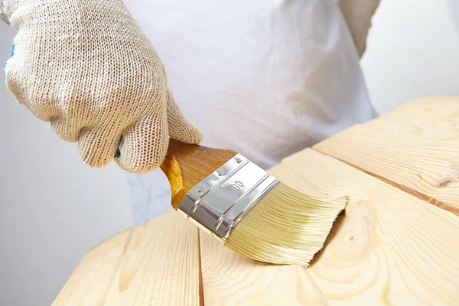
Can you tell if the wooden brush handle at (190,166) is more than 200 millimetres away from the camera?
Yes.
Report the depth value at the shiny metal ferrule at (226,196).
43.1 centimetres from the camera.
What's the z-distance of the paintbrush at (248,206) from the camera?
Depth: 43.2 centimetres.
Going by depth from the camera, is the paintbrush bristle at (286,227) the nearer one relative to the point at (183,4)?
Yes.
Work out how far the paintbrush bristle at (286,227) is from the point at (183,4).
Best guess: 32.8 centimetres.
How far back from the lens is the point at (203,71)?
I'd say 64.0 centimetres.
